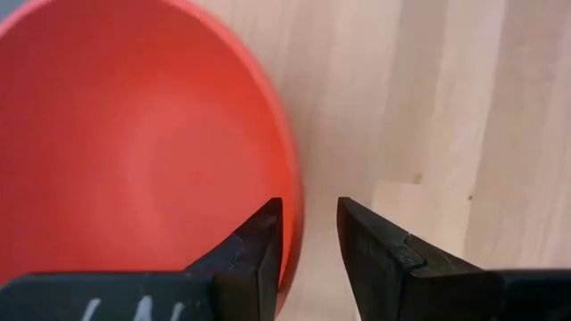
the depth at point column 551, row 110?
around 252 millimetres
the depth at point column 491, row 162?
around 265 millimetres
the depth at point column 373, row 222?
around 85 millimetres
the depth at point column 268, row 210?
around 95 millimetres
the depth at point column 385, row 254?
around 70 millimetres
